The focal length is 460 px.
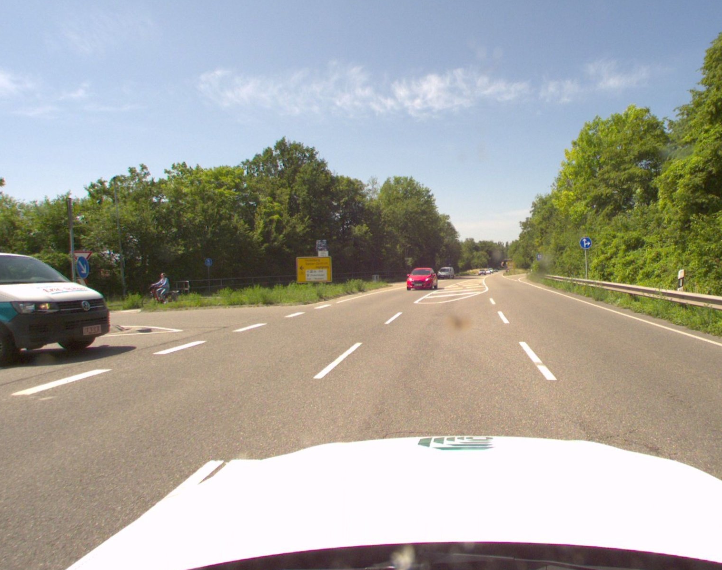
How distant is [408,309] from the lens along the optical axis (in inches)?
628

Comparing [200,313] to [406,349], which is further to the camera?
[200,313]

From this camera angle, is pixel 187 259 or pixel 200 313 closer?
pixel 200 313

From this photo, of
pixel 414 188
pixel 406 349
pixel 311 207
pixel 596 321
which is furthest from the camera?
pixel 414 188

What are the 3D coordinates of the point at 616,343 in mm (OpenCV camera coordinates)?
(4750, 1091, 7900)

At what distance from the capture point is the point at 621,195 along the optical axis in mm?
26481

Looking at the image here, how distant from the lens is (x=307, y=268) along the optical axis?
88.4ft

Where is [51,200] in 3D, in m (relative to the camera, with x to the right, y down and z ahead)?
(-18.57, -5.28, 32.55)

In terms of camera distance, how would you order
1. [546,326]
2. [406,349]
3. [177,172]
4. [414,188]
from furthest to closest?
[414,188], [177,172], [546,326], [406,349]

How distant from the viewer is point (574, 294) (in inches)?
819

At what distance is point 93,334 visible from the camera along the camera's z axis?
936 cm

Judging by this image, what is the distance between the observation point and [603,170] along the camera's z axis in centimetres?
2728

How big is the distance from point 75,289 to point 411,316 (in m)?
7.92

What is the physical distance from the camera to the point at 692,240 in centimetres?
1529

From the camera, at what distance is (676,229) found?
16450 mm

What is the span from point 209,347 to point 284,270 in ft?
116

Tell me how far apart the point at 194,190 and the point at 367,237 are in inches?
847

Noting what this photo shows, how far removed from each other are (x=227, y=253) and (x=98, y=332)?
30162mm

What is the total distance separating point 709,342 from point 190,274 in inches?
1380

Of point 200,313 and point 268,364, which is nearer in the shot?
point 268,364

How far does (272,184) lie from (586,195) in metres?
30.7

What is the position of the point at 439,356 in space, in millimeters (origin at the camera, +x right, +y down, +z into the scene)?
(1342, 1180, 7630)

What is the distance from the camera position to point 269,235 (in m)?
43.0
